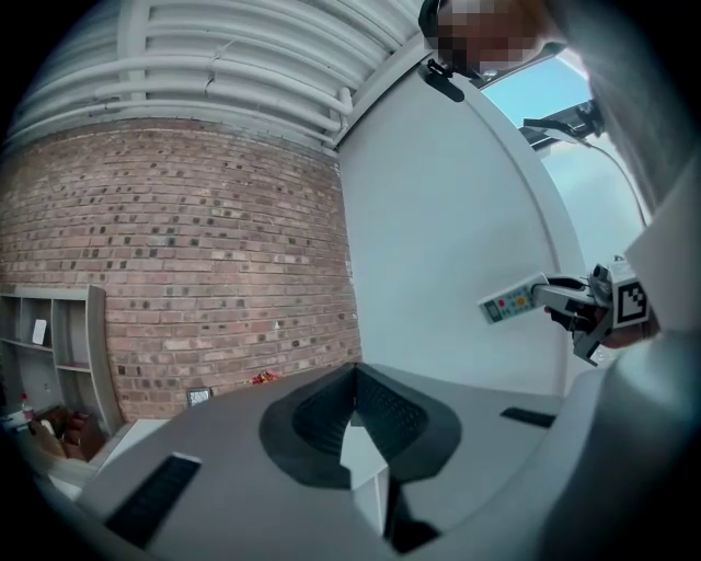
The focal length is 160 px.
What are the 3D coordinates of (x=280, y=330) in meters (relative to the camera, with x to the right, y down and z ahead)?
(-0.364, 0.253, 0.815)

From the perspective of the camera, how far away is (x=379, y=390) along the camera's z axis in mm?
78

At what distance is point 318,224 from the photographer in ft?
3.568

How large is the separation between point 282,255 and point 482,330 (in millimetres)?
1032

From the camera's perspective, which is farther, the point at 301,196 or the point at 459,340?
the point at 301,196

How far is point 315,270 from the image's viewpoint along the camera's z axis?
1.010 meters

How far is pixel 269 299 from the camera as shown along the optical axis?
815 mm

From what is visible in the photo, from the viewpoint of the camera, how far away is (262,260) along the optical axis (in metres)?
0.826

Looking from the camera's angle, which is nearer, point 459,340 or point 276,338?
point 459,340

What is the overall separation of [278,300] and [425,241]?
2.643 ft

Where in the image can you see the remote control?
[508, 307]

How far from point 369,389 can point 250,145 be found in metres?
1.493

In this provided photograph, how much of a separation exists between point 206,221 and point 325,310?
83.5 cm

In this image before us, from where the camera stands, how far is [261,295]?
79.2 centimetres

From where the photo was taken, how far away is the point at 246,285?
0.757 metres

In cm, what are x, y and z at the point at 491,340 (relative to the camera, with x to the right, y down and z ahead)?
(53.9, 22.2, 50.2)

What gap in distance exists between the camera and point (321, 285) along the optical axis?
101.2 centimetres

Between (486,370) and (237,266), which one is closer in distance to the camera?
(486,370)
